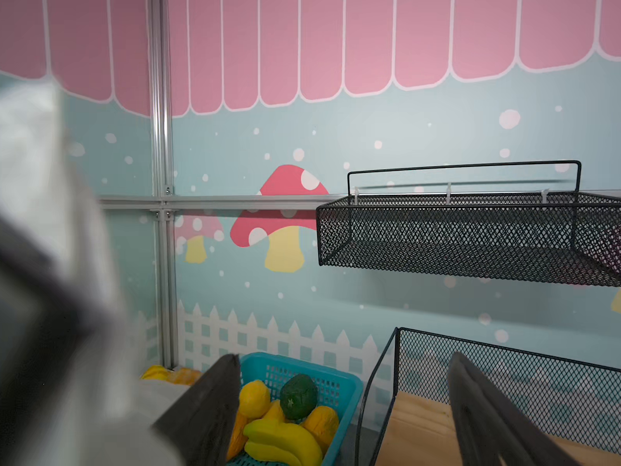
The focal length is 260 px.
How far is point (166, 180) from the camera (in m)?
0.696
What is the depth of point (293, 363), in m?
0.534
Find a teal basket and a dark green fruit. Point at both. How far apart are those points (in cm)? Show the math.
Teal basket: pixel (340, 387), depth ≈ 49.2 cm
Dark green fruit: pixel (298, 396), depth ≈ 46.3 cm
Difference across the image ≈ 7.4 cm
Depth difference = 49.2 - 46.3 = 2.9 cm
Straight-line distance = √(difference across the image² + depth difference²) = √(7.4² + 2.9²) = 7.9 cm
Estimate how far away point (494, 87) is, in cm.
45.3
